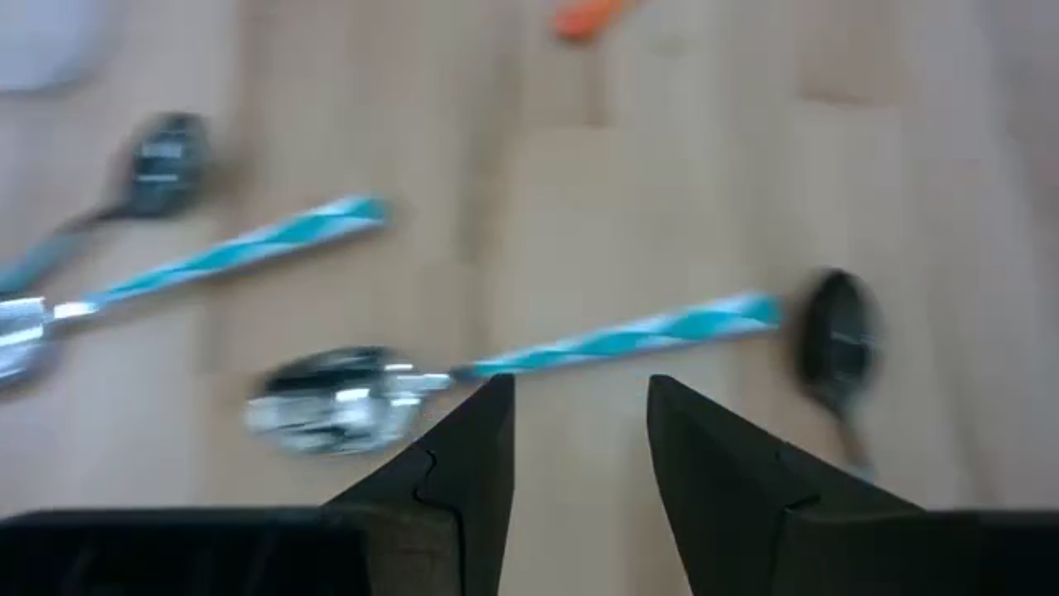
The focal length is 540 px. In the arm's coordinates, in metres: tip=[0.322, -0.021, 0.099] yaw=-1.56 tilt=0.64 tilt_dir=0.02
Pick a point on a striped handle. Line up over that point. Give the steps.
Striped handle: pixel (737, 315)
Going straight down, the gripper lands at: (565, 428)
Gap right in the image ≈ 0.068 m
Gap up in the image ≈ 0.042 m
Image right, in the arm's axes = (cos(yaw), sin(yaw)) = (cos(-1.56), sin(-1.56)) = (0.011, -1.000)
Image up, in the arm's axes = (-sin(yaw), cos(yaw)) = (1.000, 0.011)
Move = gap right * image right + gap up * image up = 0.068 * (0.011, -1.000) + 0.042 * (1.000, 0.011) = (0.043, -0.068) m
Goal = tip + move = (0.322, -0.021) + (0.043, -0.068) = (0.365, -0.089) m
Length of the move = sqrt(0.043^2 + (-0.068)^2) = 0.080 m
Already lined up (within 0.02 m)? 0.080 >= 0.02, so no
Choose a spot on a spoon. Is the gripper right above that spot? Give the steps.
Spoon: pixel (354, 214)
Going straight down, the gripper lands at: (565, 428)
Gap right in the image ≈ -0.086 m
Gap up in the image ≈ 0.087 m
Image right, in the arm's axes = (cos(yaw), sin(yaw)) = (cos(-1.56), sin(-1.56)) = (0.011, -1.000)
Image up, in the arm's axes = (-sin(yaw), cos(yaw)) = (1.000, 0.011)
Move = gap right * image right + gap up * image up = -0.086 * (0.011, -1.000) + 0.087 * (1.000, 0.011) = (0.086, 0.087) m
Goal = tip + move = (0.322, -0.021) + (0.086, 0.087) = (0.408, 0.066) m
Length of the move = sqrt(0.086^2 + 0.087^2) = 0.122 m
Lined up (within 0.02 m)? 0.122 >= 0.02, so no
